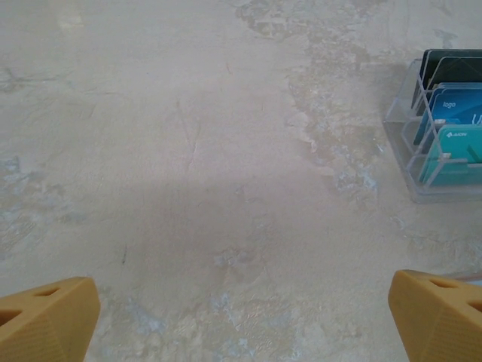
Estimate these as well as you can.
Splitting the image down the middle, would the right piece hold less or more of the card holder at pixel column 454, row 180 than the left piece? more
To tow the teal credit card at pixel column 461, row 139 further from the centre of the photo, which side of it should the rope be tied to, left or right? right
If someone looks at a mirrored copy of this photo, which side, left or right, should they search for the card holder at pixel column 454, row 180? left
